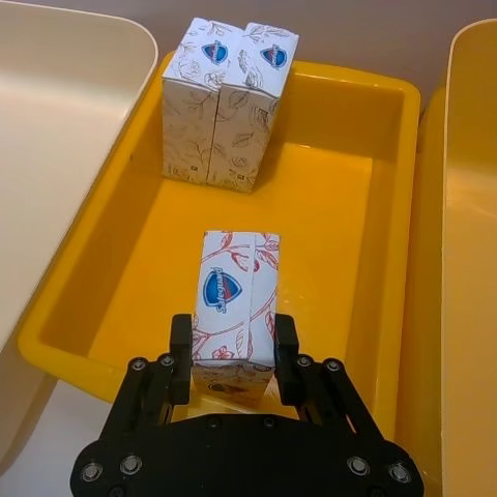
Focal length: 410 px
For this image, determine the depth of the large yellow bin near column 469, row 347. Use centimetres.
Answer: 25.9 cm
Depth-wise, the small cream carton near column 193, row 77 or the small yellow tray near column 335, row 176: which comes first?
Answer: The small cream carton
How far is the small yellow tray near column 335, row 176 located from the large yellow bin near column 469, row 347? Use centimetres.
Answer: 15.1 cm
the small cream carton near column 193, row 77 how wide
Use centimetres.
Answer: 3.3 cm
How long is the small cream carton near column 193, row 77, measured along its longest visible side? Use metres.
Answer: 0.110 m
